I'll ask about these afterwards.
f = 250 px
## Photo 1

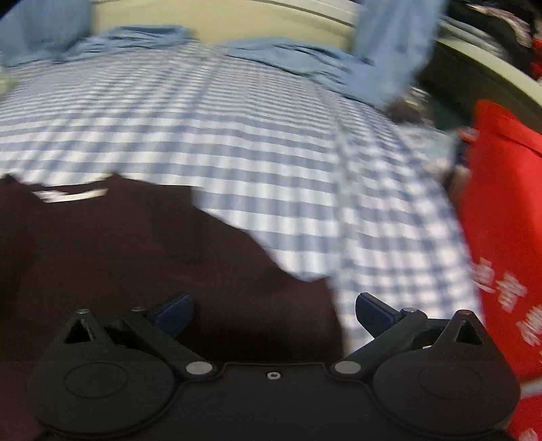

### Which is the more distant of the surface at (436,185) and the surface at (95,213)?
the surface at (436,185)

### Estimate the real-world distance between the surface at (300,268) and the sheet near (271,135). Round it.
25 centimeters

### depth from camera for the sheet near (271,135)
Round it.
41 centimeters

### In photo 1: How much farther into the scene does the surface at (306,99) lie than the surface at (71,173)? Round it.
30 centimeters

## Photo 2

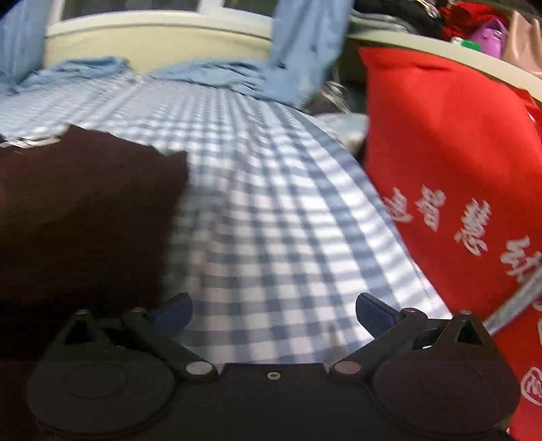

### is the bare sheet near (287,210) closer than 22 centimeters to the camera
no

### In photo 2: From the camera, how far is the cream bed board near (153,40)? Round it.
74 centimeters

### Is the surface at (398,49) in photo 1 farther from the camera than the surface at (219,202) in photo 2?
yes

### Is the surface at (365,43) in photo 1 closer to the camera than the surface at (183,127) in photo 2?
no

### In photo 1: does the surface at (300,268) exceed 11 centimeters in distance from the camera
yes

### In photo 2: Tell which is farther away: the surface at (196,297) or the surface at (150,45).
the surface at (150,45)

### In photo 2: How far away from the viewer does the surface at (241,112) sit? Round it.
55 centimeters

